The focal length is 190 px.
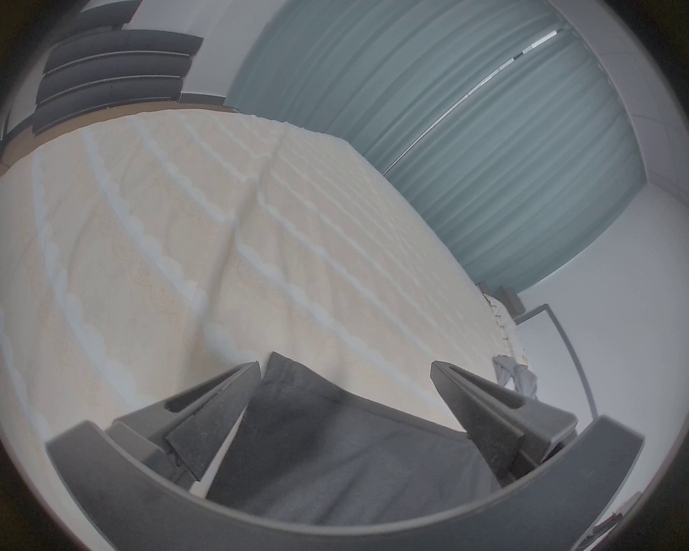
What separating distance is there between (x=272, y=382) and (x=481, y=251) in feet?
5.775

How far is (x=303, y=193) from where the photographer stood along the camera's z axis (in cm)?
29.7

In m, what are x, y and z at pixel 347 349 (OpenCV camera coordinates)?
(0.004, 0.075, 0.181)

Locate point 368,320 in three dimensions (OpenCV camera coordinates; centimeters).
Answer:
(3.2, 5.5, 22.6)

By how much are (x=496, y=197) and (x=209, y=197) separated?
5.481 ft

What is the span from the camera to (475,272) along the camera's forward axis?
4.814 feet

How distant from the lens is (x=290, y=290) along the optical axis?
0.582ft

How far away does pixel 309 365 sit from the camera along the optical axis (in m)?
0.146

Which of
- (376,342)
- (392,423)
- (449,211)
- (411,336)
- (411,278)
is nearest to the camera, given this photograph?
(392,423)

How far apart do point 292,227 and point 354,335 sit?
152mm

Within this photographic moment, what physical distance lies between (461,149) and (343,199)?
124.2 cm

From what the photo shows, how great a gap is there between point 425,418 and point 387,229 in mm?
403

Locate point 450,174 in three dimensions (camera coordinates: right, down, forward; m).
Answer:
(0.767, -0.721, 1.116)

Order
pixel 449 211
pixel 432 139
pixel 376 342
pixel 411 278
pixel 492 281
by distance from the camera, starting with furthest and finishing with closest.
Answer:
pixel 492 281 → pixel 449 211 → pixel 432 139 → pixel 411 278 → pixel 376 342

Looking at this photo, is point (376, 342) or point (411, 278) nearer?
point (376, 342)

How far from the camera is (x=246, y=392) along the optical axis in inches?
3.06

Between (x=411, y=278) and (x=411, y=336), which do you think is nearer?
(x=411, y=336)

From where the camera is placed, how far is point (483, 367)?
433 millimetres

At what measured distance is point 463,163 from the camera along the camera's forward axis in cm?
104.6

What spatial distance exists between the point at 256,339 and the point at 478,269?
1842 millimetres

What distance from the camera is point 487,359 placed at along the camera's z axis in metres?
0.504

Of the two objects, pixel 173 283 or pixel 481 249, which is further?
pixel 481 249

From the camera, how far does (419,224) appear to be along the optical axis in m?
0.842
